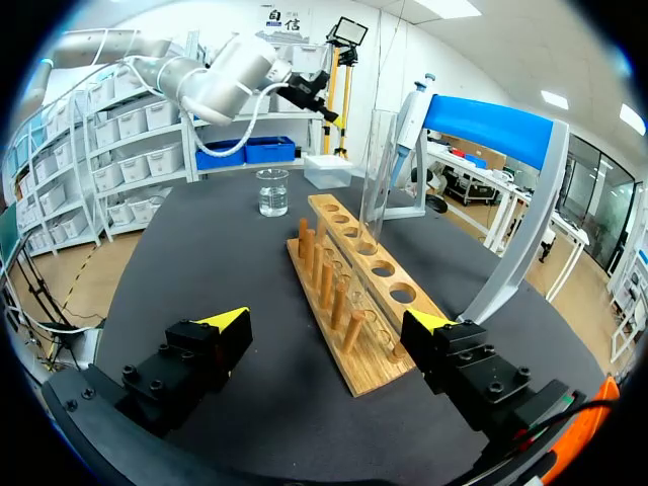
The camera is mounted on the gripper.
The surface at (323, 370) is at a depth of 17.4 centimeters.
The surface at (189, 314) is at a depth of 20.4 centimeters.
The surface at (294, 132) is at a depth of 213.7 centimeters.
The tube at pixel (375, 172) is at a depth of 15.3 centimeters.
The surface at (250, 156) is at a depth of 156.1 centimeters.
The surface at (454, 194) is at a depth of 293.0 centimeters.
